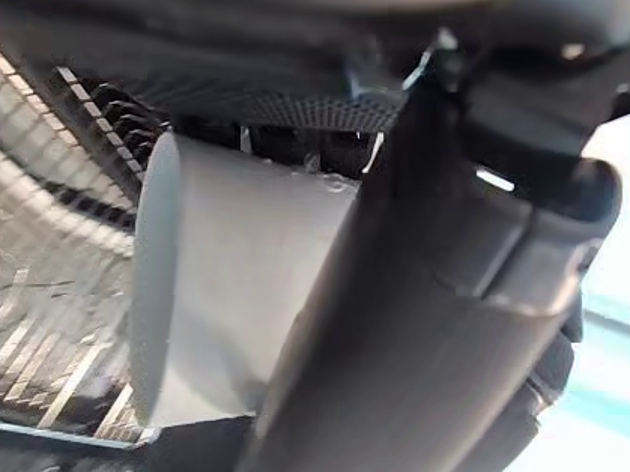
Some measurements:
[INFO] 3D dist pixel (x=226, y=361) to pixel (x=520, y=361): 83 millimeters.
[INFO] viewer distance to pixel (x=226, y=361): 125 millimeters.
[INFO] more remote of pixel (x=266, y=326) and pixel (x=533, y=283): Pixel (x=266, y=326).
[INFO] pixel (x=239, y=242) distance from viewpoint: 127 millimeters.
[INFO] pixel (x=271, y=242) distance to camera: 128 millimeters.
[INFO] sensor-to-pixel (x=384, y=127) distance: 94 millimeters.
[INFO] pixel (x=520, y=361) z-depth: 63 millimeters.
